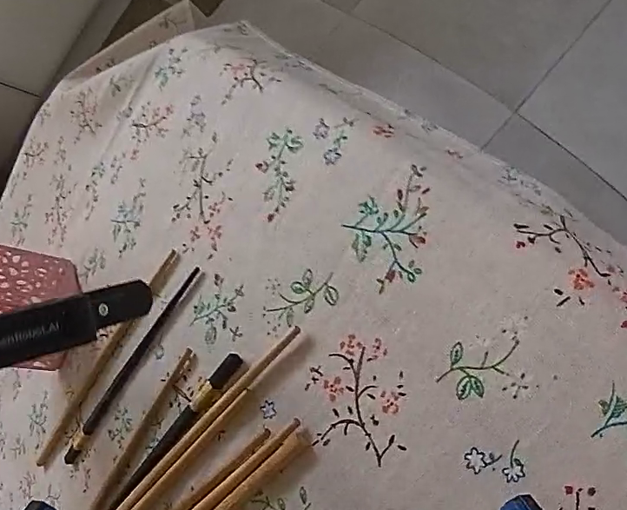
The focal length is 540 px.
how far away is the spot at x=438, y=89 from the camera in this shot
In mm, please. No need to be exact. Leave out the unit. 564
Tell me the distance from the viewpoint to the spot at x=66, y=333. In mm, please. No need to be exact. Leave out the unit. 195
the depth at the spot at x=178, y=453 (mm)? No need to be exact. Leave out the unit. 278
Of the spot at x=491, y=142 and the spot at x=269, y=252, is the latter farther from the camera? Write 1 for yes and 0 for no. 0
What's the distance to the spot at x=469, y=68 from the camera position (mm)? No need to be exact. Leave out the unit. 544
Work out how far the spot at x=248, y=56 is from the camera's viewpoint. In mm, please. No need to be exact. Leave out the unit. 347
